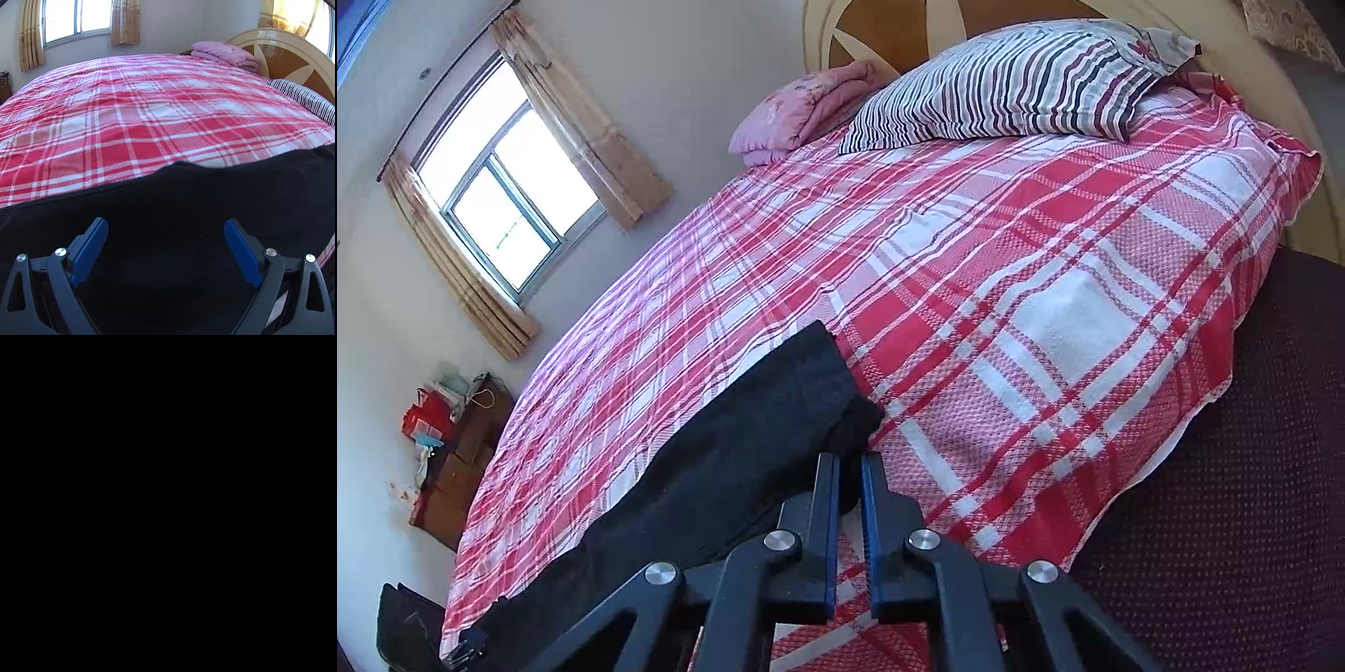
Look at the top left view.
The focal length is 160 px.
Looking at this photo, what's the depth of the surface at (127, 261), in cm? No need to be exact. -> It's roughly 10 centimeters from the lens.
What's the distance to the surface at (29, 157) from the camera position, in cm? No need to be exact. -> Maybe 16 centimeters.
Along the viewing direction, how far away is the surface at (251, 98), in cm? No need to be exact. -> It's about 41 centimeters away.
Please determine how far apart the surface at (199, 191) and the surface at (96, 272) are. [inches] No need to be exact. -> I get 4 inches.
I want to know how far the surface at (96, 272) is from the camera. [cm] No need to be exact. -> Maybe 9 centimeters.
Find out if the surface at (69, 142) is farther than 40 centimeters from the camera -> no
